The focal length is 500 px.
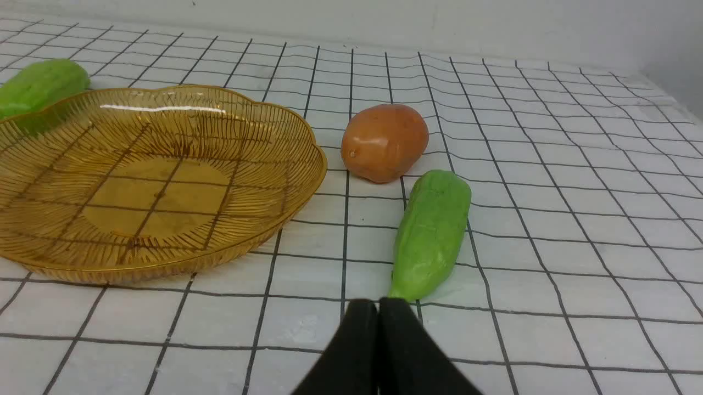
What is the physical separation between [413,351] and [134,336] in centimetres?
23.9

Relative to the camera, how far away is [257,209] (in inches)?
15.16

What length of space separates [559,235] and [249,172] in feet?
0.86

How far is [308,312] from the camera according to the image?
12.07 inches

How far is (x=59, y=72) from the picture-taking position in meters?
0.47

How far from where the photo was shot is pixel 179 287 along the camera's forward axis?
31.2 centimetres

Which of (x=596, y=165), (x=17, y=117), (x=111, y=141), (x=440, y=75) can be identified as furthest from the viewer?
(x=440, y=75)

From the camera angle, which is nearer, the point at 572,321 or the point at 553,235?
the point at 572,321

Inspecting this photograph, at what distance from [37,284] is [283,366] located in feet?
0.53

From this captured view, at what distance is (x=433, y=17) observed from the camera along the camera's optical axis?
2.397ft

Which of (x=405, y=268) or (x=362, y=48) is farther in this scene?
(x=362, y=48)

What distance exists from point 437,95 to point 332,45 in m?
0.21

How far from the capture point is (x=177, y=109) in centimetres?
45.2

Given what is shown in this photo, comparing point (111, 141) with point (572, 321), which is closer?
point (572, 321)

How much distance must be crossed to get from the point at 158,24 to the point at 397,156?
0.52 m

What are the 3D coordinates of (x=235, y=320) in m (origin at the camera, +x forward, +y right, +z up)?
(0.296, -0.075, -0.068)

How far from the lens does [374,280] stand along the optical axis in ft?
1.10

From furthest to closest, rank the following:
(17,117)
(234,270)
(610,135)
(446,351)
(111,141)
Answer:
(610,135) > (111,141) > (17,117) > (234,270) > (446,351)

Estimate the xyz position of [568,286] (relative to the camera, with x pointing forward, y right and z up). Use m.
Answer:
(0.349, 0.144, -0.056)

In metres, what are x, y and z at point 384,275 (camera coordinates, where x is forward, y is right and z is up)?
(0.341, 0.015, -0.047)

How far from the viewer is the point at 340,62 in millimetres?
686

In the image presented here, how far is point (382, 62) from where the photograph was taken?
2.305 ft

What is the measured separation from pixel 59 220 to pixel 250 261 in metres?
0.14
